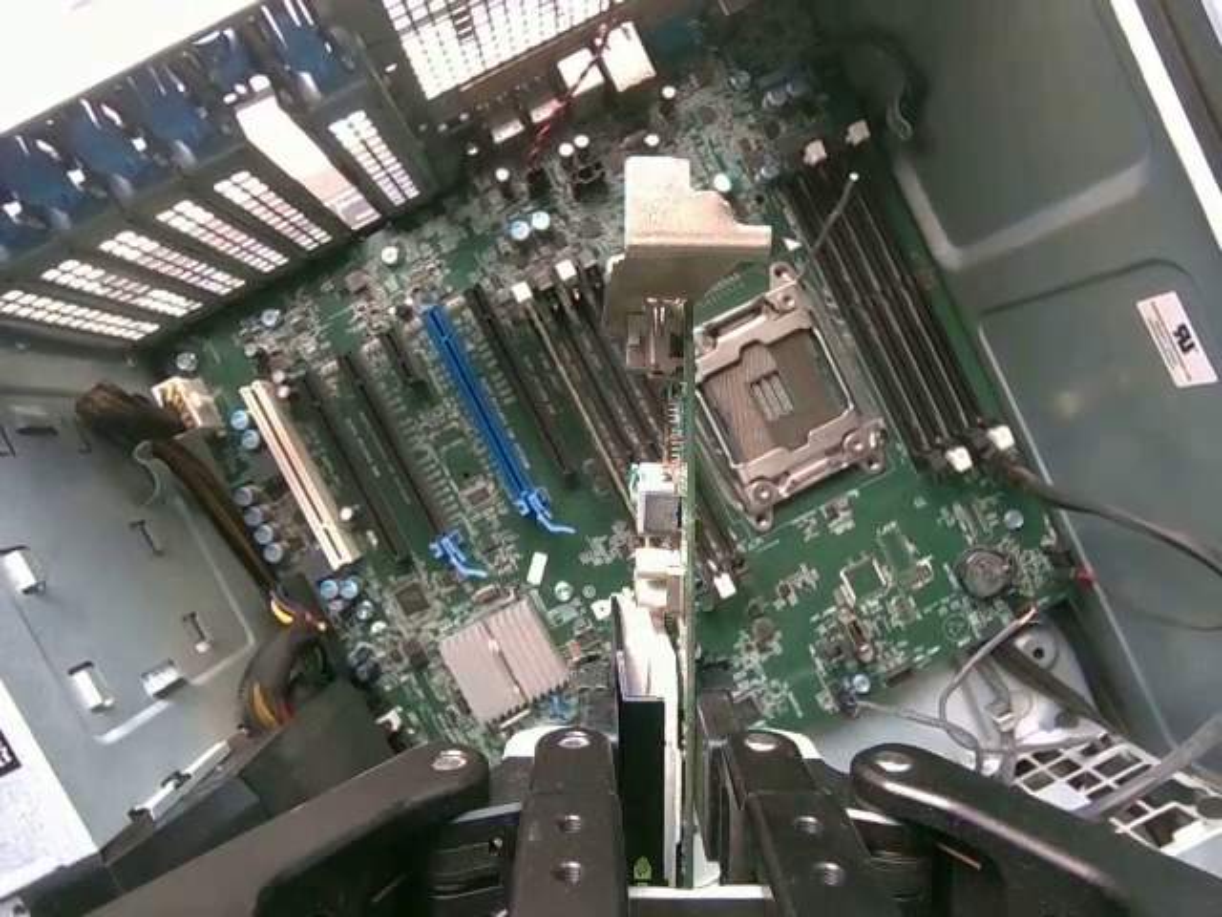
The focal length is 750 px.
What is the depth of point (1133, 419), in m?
0.26
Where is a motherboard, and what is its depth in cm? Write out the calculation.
Position in the image: (447, 405)
Endpoints: (470, 147), (808, 732)
Size in pixels = sqrt((808 - 470)^2 + (732 - 147)^2) = 676 px
Real size ≈ 29.7 cm
Distance from the camera = focal length * real size / size in pixels = 750 * 29.7 / 676 = 33.0 cm
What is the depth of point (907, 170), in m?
0.32
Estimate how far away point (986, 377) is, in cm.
33.3
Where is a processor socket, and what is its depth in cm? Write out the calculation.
Position in the image: (787, 411)
Endpoints: (726, 314), (817, 482)
Size in pixels = sqrt((817 - 726)^2 + (482 - 314)^2) = 191 px
Real size ≈ 8.4 cm
Distance from the camera = focal length * real size / size in pixels = 750 * 8.4 / 191 = 33.0 cm
